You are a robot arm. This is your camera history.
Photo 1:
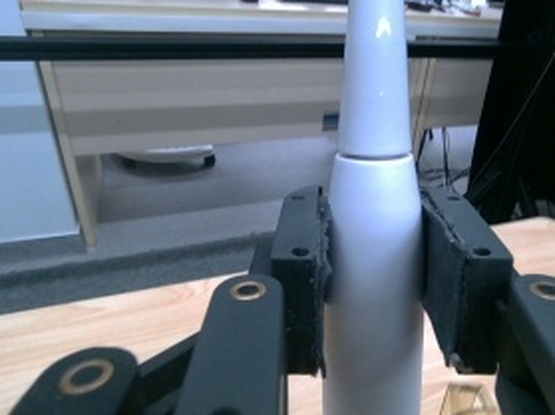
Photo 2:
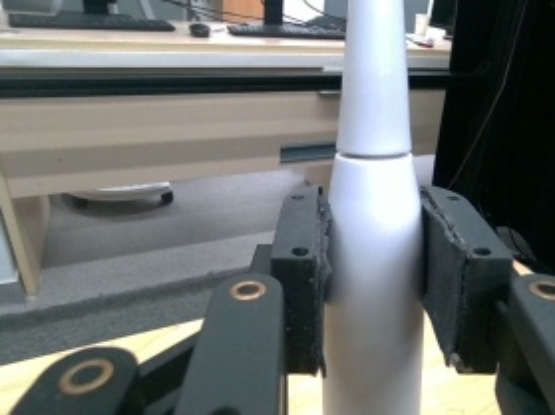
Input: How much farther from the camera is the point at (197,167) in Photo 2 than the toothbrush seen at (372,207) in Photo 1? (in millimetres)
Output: 1269mm
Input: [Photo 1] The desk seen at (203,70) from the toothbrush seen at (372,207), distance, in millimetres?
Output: 1245mm
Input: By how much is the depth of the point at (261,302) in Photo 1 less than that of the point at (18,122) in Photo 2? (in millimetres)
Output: 1071mm
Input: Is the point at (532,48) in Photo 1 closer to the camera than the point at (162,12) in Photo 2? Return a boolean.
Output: true
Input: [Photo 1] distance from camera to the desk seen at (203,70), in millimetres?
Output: 1252mm
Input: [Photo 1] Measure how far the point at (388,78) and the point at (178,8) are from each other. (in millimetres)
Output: 1176mm
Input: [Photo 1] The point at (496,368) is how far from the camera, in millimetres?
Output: 77mm
